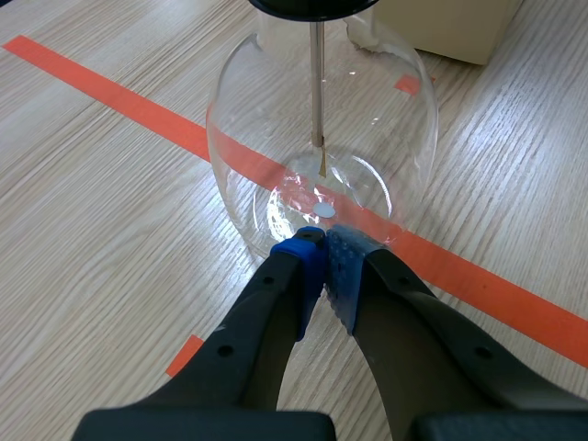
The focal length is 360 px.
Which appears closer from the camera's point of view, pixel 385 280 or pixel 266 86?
pixel 385 280

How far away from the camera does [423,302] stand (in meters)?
0.080

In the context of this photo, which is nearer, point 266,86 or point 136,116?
point 266,86

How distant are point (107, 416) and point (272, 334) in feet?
0.124

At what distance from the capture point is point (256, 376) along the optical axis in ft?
0.213

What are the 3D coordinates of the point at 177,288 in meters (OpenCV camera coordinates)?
(-0.061, 0.031, 0.184)

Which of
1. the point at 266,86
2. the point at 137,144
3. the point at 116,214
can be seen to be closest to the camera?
the point at 266,86

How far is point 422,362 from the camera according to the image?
7.6 cm

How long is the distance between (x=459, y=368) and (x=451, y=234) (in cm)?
13.2

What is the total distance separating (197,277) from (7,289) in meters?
0.106

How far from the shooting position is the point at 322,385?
155 mm

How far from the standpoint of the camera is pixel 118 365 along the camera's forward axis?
16.8 centimetres

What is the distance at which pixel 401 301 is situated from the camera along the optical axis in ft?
0.271

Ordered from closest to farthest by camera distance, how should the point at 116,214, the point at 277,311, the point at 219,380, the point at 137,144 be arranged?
the point at 219,380, the point at 277,311, the point at 116,214, the point at 137,144

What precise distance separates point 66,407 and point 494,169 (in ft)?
0.805

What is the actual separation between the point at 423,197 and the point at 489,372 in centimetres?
14.6

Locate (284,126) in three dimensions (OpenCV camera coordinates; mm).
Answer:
(-4, -36, 129)

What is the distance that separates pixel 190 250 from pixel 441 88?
0.188 m

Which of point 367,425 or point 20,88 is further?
point 20,88

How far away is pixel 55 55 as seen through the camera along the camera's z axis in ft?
0.972

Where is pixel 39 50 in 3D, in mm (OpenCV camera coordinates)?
(-218, -150, 302)

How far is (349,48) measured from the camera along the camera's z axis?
10.2 cm

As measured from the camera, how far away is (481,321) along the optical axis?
161 millimetres
